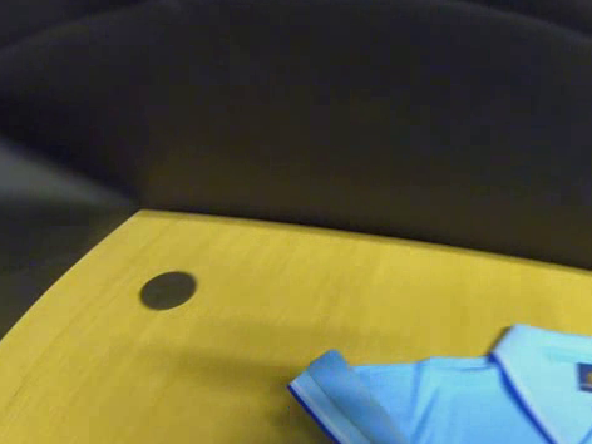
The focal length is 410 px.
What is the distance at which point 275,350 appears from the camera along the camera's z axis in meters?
0.28

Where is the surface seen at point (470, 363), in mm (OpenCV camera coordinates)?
(123, 113, 250)

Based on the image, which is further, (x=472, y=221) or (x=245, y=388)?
(x=472, y=221)

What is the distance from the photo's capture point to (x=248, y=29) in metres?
0.26

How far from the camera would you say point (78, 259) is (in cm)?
40.6

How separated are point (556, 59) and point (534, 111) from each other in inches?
1.91

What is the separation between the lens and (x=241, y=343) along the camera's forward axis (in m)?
0.28

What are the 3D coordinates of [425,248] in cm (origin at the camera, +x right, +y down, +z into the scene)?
(12.8, 2.9, 38.3)

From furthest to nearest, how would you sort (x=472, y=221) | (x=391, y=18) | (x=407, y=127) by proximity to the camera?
(x=472, y=221) → (x=407, y=127) → (x=391, y=18)

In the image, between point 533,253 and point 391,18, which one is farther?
point 533,253

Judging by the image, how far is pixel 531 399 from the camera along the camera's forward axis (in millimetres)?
207

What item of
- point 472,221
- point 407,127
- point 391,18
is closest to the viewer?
point 391,18

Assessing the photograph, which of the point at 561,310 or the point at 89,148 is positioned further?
the point at 89,148

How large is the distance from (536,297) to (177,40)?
394mm

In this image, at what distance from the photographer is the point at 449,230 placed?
360 mm

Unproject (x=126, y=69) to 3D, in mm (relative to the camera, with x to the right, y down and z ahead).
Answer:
(-151, -151, 298)

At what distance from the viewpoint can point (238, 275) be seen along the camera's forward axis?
1.181 feet

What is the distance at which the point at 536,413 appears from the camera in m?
0.20

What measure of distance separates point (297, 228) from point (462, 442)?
0.944 feet

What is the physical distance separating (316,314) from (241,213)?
169mm

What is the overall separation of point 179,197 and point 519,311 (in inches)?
14.53

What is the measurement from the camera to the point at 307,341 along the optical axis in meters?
0.28

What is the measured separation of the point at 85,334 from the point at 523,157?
38.6cm
